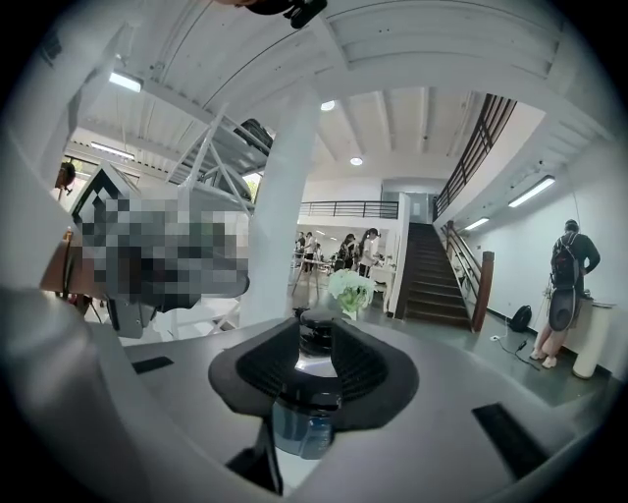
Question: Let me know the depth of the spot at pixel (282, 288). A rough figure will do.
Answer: 3 feet

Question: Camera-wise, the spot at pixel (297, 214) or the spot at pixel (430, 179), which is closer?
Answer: the spot at pixel (297, 214)

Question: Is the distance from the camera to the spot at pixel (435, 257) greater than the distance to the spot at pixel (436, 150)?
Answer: no

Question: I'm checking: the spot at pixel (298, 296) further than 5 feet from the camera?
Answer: yes

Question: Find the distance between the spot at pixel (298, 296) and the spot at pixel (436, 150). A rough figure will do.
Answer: 27 feet

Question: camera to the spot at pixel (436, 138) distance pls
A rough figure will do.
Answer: 14 feet

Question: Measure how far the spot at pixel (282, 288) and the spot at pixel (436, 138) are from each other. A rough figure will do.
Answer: 25 feet

